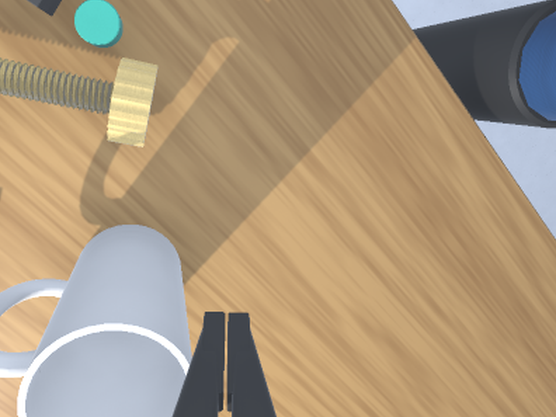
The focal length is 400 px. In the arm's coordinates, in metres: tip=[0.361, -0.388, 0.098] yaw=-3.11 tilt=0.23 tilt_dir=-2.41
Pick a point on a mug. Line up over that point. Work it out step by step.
Mug: at (101, 362)
Going straight down, the gripper lands at: (196, 215)
Offset right in the picture ~ -0.058 m
Offset up in the picture ~ -0.070 m
Picture right, in the arm's axes = (cos(yaw), sin(yaw)) = (cos(-3.11), sin(-3.11)) = (-1.000, -0.032)
Picture up, in the arm's axes = (-sin(yaw), cos(yaw)) = (0.032, -1.000)
Move = offset right * picture right + offset up * picture up = -0.058 * (-1.000, -0.032) + (-0.070) * (0.032, -1.000) = (0.056, 0.072) m
Target = tip + move = (0.361, -0.388) + (0.056, 0.072) = (0.417, -0.316) m
Length of the move = sqrt(0.056**2 + 0.072**2) = 0.091 m
Lined up before moving (within 0.02 m)? 0.091 >= 0.02, so no
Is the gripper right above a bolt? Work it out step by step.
Bolt: at (49, 86)
Going straight down, the gripper lands at: (196, 215)
Offset right in the picture ~ -0.081 m
Offset up in the picture ~ 0.086 m
Picture right, in the arm's axes = (cos(yaw), sin(yaw)) = (cos(-3.11), sin(-3.11)) = (-1.000, -0.032)
Picture up, in the arm's axes = (-sin(yaw), cos(yaw)) = (0.032, -1.000)
Move = offset right * picture right + offset up * picture up = -0.081 * (-1.000, -0.032) + 0.086 * (0.032, -1.000) = (0.084, -0.083) m
Target = tip + move = (0.361, -0.388) + (0.084, -0.083) = (0.445, -0.471) m
Length of the move = sqrt(0.084**2 + (-0.083)**2) = 0.118 m
Lined up (within 0.02 m)? 0.118 >= 0.02, so no
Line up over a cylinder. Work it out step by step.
Cylinder: at (98, 23)
Going straight down, the gripper lands at: (196, 215)
Offset right in the picture ~ -0.056 m
Offset up in the picture ~ 0.120 m
Picture right, in the arm's axes = (cos(yaw), sin(yaw)) = (cos(-3.11), sin(-3.11)) = (-1.000, -0.032)
Picture up, in the arm's axes = (-sin(yaw), cos(yaw)) = (0.032, -1.000)
Move = offset right * picture right + offset up * picture up = -0.056 * (-1.000, -0.032) + 0.120 * (0.032, -1.000) = (0.060, -0.118) m
Target = tip + move = (0.361, -0.388) + (0.060, -0.118) = (0.421, -0.506) m
Length of the move = sqrt(0.060**2 + (-0.118)**2) = 0.132 m
Lined up before moving (within 0.02 m)? 0.132 >= 0.02, so no
